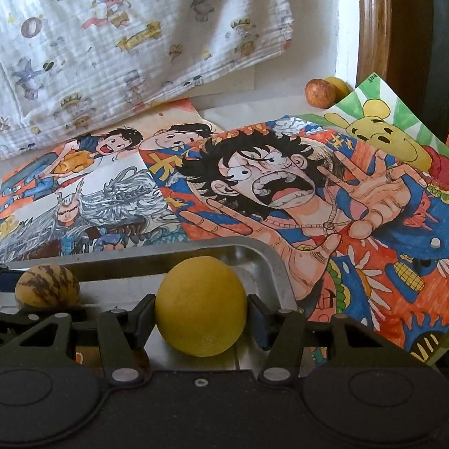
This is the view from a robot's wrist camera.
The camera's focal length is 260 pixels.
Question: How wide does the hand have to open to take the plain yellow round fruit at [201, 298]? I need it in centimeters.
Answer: 4.7

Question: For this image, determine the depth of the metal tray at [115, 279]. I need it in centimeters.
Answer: 20.6

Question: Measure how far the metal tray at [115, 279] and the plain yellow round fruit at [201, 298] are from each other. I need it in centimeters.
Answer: 11.5

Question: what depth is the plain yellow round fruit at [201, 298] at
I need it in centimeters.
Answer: 11.7

